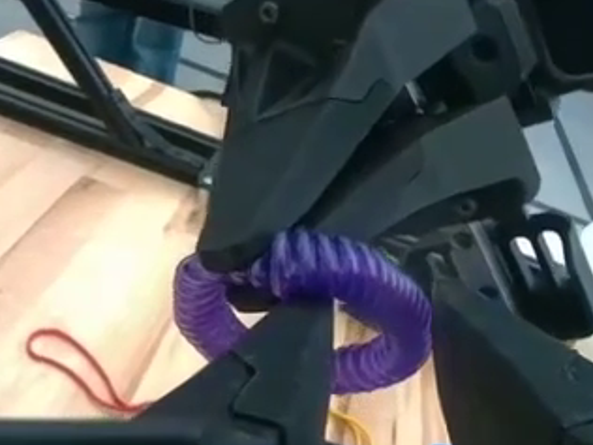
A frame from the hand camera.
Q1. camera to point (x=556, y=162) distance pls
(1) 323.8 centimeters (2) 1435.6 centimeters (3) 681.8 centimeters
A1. 1

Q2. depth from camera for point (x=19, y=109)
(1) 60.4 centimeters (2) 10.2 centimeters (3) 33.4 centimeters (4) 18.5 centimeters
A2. 1

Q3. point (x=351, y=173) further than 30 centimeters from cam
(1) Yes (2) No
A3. 2

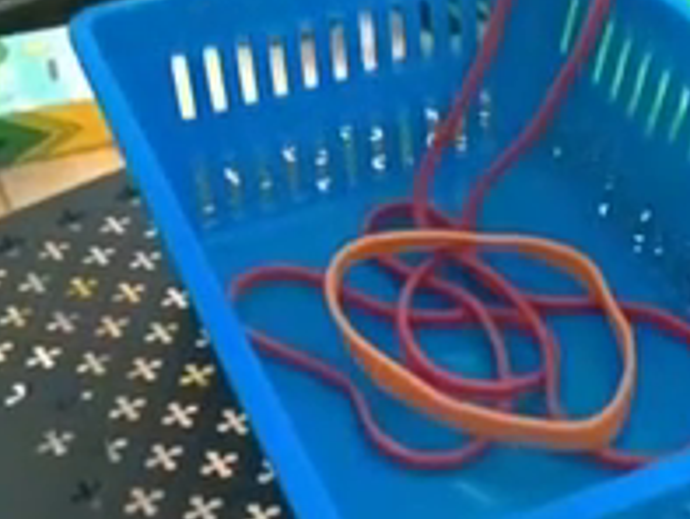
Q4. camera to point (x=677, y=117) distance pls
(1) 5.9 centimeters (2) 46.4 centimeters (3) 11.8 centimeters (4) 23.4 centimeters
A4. 4

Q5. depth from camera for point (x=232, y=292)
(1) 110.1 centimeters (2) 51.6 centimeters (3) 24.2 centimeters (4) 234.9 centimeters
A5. 3

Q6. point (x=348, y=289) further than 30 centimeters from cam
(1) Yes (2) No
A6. 2

